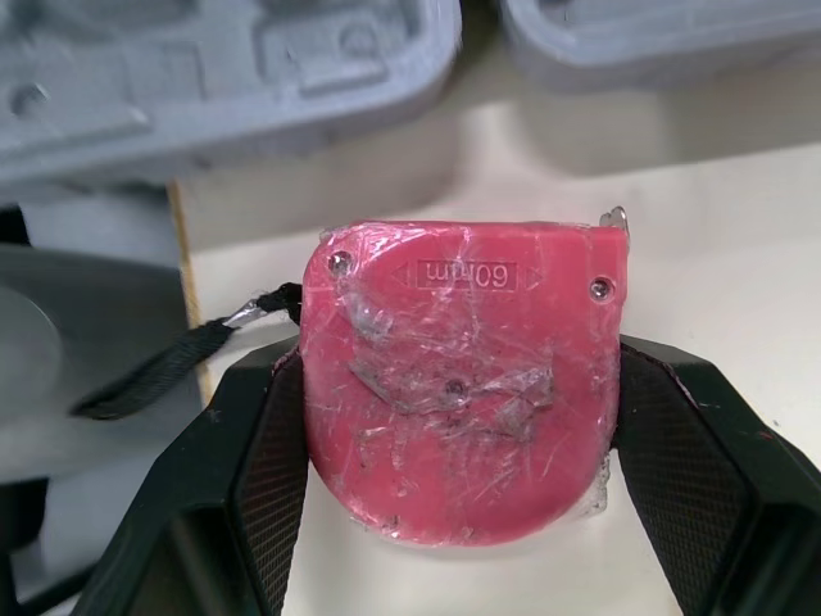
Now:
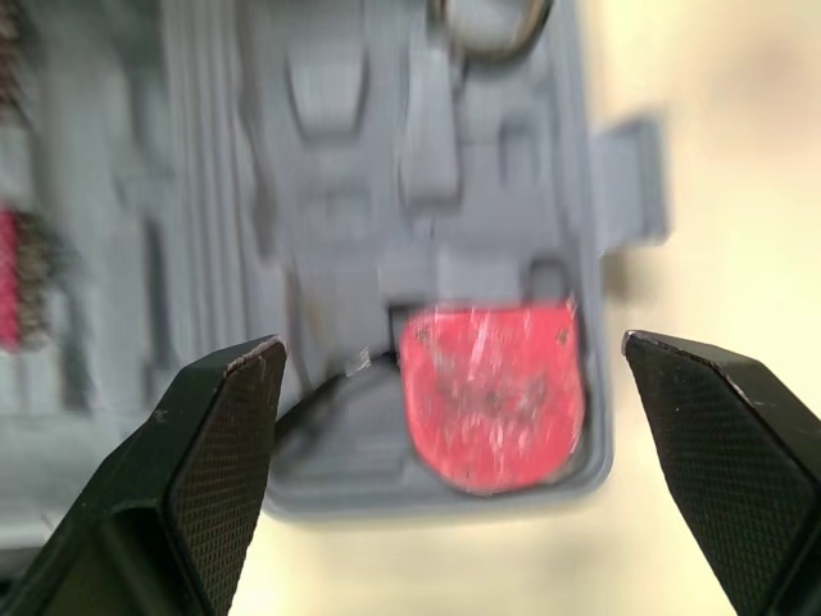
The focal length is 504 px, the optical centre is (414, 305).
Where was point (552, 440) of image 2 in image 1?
moved
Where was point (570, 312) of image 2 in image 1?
moved
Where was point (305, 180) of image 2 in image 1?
out of view
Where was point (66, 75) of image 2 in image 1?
out of view
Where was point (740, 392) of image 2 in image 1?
on the gripper
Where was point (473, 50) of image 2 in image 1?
out of view
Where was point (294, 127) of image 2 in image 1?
out of view
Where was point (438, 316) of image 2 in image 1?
moved
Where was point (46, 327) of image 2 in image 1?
out of view
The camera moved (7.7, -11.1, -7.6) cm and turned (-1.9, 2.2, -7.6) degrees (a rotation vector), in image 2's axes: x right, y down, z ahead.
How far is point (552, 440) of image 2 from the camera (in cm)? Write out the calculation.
In image 1: it moved, so can't triangulate
Depth ~ 15.4 cm
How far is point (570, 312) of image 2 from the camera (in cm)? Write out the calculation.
In image 1: it moved, so can't triangulate
Depth ~ 15.8 cm
